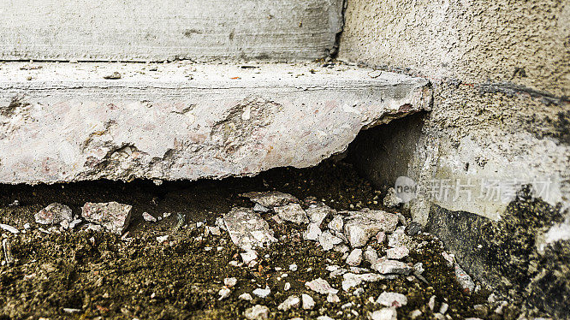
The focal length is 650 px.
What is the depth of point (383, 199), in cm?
92.2
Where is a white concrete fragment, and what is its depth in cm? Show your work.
Position in the image: (270, 198)
Opposite edges: (242, 196), (299, 201)
Span in pixels = √((299 - 242)² + (201 - 196)²) = 57 px
True span ≈ 8.0 cm
Depth = focal length × true span / span in pixels = 650 × 8.0 / 57 = 91.2 cm
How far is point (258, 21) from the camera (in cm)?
95.2
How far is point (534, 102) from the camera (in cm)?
69.3
